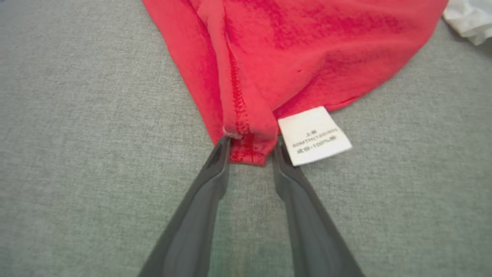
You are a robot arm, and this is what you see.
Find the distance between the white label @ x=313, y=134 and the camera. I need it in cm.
Approximately 9.4 centimetres.
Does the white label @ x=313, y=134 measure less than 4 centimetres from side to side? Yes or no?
yes
